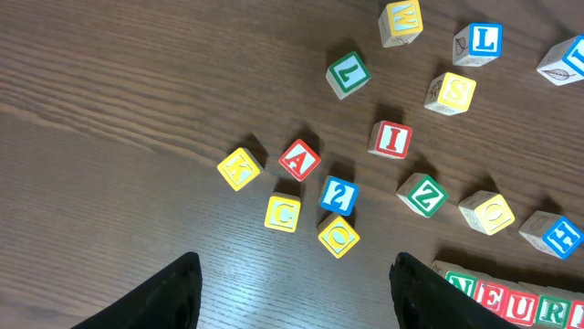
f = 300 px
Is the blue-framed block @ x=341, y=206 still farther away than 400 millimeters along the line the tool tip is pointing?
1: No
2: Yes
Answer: 1
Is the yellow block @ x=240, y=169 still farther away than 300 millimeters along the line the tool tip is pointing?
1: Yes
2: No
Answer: 2
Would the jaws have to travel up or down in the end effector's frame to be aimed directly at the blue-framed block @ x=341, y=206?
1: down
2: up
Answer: 1
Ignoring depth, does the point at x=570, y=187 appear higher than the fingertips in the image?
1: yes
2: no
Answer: 1
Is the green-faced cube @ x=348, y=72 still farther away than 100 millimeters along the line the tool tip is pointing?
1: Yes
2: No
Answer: 1
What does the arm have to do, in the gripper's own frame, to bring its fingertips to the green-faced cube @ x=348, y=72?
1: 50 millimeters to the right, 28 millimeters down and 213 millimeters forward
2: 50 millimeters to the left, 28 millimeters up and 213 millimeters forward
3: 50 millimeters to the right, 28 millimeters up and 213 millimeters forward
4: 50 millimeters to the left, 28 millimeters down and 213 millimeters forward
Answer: 3
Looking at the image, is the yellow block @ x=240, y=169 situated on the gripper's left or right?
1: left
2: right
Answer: 1
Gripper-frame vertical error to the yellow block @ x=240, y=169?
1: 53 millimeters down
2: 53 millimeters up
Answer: 1
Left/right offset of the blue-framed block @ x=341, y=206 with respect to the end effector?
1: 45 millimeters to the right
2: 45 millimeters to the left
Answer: 1
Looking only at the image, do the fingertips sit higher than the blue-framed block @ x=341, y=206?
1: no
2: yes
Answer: 1
